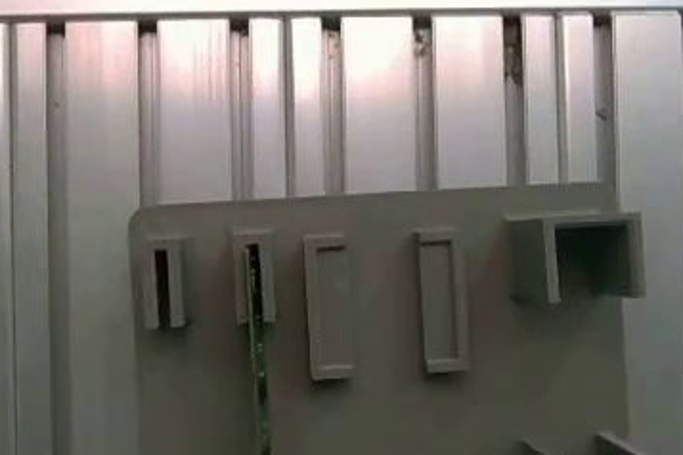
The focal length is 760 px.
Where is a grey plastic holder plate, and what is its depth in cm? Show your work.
Location: (418, 379)
Opposite edges: (142, 448), (626, 425)
Size in pixels = sqrt((626 - 142)^2 + (448 - 425)^2) = 485 px
True size: about 20.5 cm
Distance = focal length * true size / size in pixels = 760 * 20.5 / 485 = 32.1 cm
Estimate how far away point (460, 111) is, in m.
0.329
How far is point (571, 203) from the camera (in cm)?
32.2
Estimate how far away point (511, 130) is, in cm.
33.3
